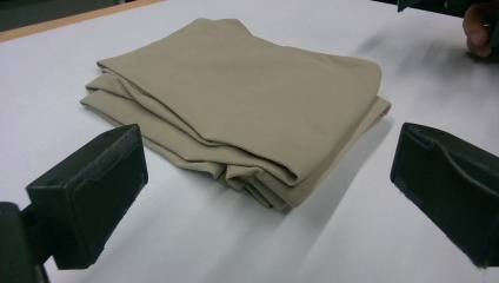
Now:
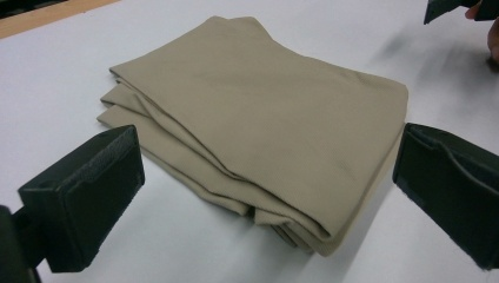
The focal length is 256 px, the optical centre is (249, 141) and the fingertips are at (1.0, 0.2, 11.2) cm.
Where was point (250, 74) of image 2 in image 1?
[230, 61]
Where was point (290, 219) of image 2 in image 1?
[258, 168]
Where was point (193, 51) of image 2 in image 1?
[178, 46]
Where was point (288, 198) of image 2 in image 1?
[257, 150]
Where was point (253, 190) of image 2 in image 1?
[226, 151]
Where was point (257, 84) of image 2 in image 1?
[236, 69]
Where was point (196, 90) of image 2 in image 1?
[178, 76]
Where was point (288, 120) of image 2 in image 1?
[264, 95]
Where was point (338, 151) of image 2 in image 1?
[310, 115]
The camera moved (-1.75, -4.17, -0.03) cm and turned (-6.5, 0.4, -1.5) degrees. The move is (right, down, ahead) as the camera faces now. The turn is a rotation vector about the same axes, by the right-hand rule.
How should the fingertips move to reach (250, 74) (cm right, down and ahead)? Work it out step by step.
Same point in image 1: (230, 61)
Lens distortion: small
Without the rotation = (230, 61) rotated by (6.5, -0.4, 1.5) degrees = (230, 27)
Shift in y = 27 - 74 = -47 px
Pixels from centre = 27 - 141 = -114 px
Depth = (focal length * move down - pixels from centre * move ahead) / shift = (256 * (-4.17) - (-114) * (-0.03)) / (-47) = (-1067.52 - 3.42) / (-47) = -1070.94 / (-47) = 22.8 cm
Right of the camera = (x - centre x) * depth / focal length = (250 - 249) * 22.8 / 256 = 0.1 cm
Down from the camera = (y - centre y) * depth / focal length = (74 - 141) * 22.8 / 256 = -6.0 cm
Offset = (right, down, depth) - fingertips = (0.1, -6.0, 22.8) - (1.0, 0.2, 11.2) = (-0.9, -6.2, 11.6) cm
Between the fingers? no
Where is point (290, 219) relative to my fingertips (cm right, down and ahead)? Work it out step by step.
Same point in image 1: (258, 168)
Lens distortion: small
Without the rotation = (258, 168) rotated by (6.5, -0.4, 1.5) degrees = (256, 139)
Shift in y = 139 - 219 = -80 px
Pixels from centre = 139 - 141 = -2 px
Depth = (focal length * move down - pixels from centre * move ahead) / shift = (256 * (-4.17) - (-2) * (-0.03)) / (-80) = (-1067.52 - 0.06) / (-80) = -1067.58 / (-80) = 13.3 cm
Right of the camera = (x - centre x) * depth / focal length = (290 - 249) * 13.3 / 256 = 2.1 cm
Down from the camera = (y - centre y) * depth / focal length = (219 - 141) * 13.3 / 256 = 4.1 cm
Offset = (right, down, depth) - fingertips = (2.1, 4.1, 13.3) - (1.0, 0.2, 11.2) = (1.1, 3.9, 2.1) cm
Between the fingers? no
